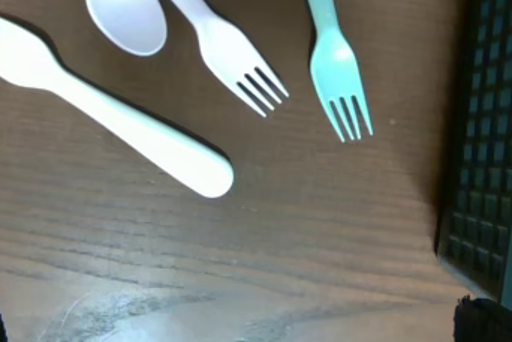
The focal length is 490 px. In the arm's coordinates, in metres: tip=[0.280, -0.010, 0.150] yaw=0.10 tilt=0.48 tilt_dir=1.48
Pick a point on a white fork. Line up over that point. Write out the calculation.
White fork: at (5, 47)
Where the gripper would land: (188, 221)
Error right in the image ≈ -0.094 m
Error up in the image ≈ 0.087 m
Image right, in the arm's axes = (cos(yaw), sin(yaw)) = (cos(0.10), sin(0.10)) = (0.995, 0.100)
Image up, in the arm's axes = (-sin(yaw), cos(yaw)) = (-0.100, 0.995)
Move = error right × image right + error up × image up = -0.094 × (0.995, 0.100) + 0.087 × (-0.100, 0.995) = (-0.102, 0.077) m
Target = tip + move = (0.280, -0.010) + (-0.102, 0.077) = (0.178, 0.067) m
Length of the move = √((-0.102)² + 0.077²) = 0.128 m
Lined up before the move (within 0.02 m)? 0.128 ≥ 0.02, so no
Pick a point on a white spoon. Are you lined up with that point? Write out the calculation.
White spoon: at (125, 8)
Where the gripper would land: (188, 221)
Error right in the image ≈ -0.034 m
Error up in the image ≈ 0.109 m
Image right, in the arm's axes = (cos(yaw), sin(yaw)) = (cos(0.10), sin(0.10)) = (0.995, 0.100)
Image up, in the arm's axes = (-sin(yaw), cos(yaw)) = (-0.100, 0.995)
Move = error right × image right + error up × image up = -0.034 × (0.995, 0.100) + 0.109 × (-0.100, 0.995) = (-0.045, 0.105) m
Target = tip + move = (0.280, -0.010) + (-0.045, 0.105) = (0.235, 0.095) m
Length of the move = √((-0.045)² + 0.105²) = 0.114 m
Lined up (within 0.02 m)? 0.114 ≥ 0.02, so no
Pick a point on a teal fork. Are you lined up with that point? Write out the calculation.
Teal fork: at (334, 69)
Where the gripper would land: (188, 221)
Error right in the image ≈ 0.075 m
Error up in the image ≈ 0.081 m
Image right, in the arm's axes = (cos(yaw), sin(yaw)) = (cos(0.10), sin(0.10)) = (0.995, 0.100)
Image up, in the arm's axes = (-sin(yaw), cos(yaw)) = (-0.100, 0.995)
Move = error right × image right + error up × image up = 0.075 × (0.995, 0.100) + 0.081 × (-0.100, 0.995) = (0.067, 0.088) m
Target = tip + move = (0.280, -0.010) + (0.067, 0.088) = (0.347, 0.078) m
Length of the move = √(0.067² + 0.088²) = 0.111 m
Lined up (within 0.02 m)? 0.111 ≥ 0.02, so no
